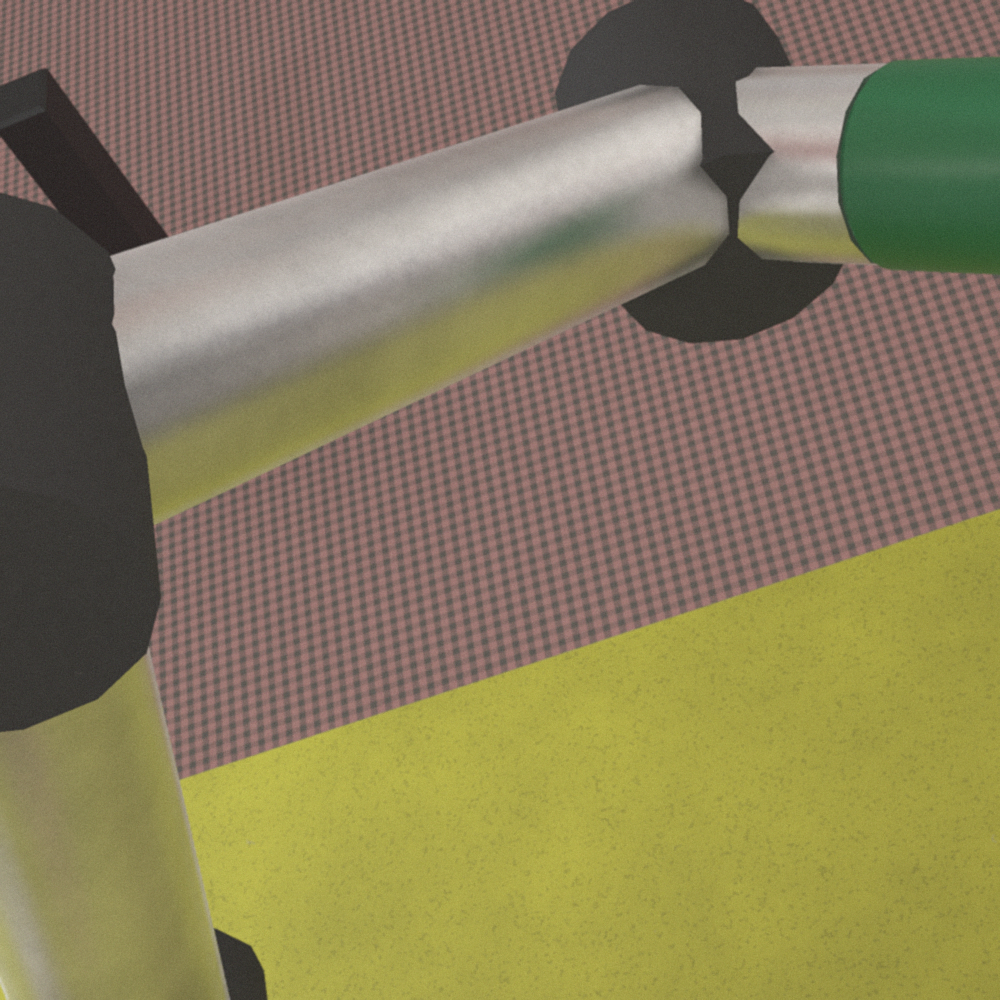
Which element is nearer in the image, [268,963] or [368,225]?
[368,225]

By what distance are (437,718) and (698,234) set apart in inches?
11.92

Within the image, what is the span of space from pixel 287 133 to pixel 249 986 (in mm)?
1796

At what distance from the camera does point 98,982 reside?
1.747ft

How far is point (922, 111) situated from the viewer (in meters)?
0.58

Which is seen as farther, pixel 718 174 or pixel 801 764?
pixel 801 764

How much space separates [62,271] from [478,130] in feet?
6.06

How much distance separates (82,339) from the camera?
0.42m

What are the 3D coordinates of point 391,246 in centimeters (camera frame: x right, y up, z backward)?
(-2.6, 6.1, -49.9)

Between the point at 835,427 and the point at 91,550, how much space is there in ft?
4.87

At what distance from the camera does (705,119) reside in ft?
2.02

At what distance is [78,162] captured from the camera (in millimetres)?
1795

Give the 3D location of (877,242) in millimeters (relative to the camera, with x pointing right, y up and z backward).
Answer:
(109, 74, -596)

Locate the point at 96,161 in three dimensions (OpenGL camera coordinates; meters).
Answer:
(-0.356, 0.299, -1.827)

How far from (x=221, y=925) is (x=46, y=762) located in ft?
1.26

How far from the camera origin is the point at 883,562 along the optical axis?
0.81 meters

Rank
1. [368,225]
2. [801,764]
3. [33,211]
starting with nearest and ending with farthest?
[33,211]
[368,225]
[801,764]

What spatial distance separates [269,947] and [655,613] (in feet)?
3.27

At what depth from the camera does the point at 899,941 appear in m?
0.72

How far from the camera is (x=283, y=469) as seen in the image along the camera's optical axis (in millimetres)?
2045

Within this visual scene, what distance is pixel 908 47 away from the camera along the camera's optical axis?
6.779ft

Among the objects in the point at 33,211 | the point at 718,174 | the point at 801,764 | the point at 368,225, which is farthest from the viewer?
the point at 801,764
